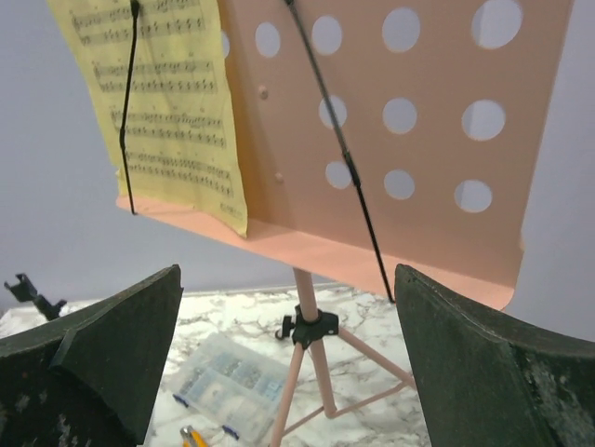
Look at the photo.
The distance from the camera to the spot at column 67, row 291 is 938 mm.
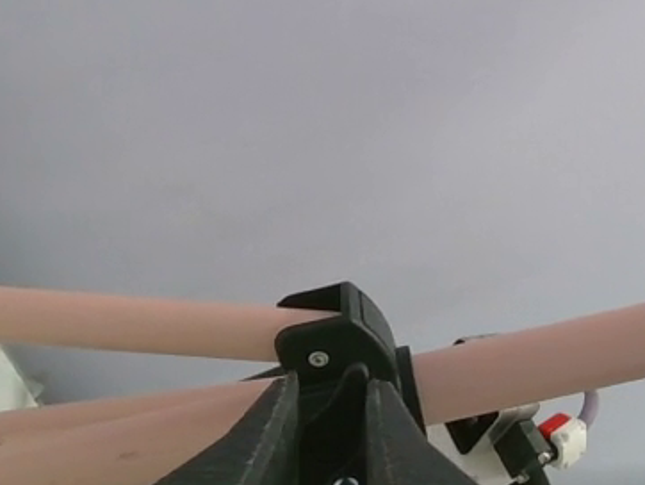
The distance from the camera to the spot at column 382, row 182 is 553 mm.
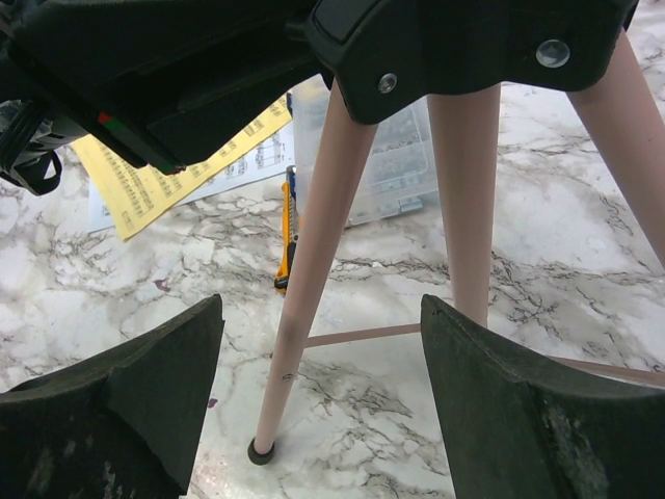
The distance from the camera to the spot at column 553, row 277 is 318 mm.
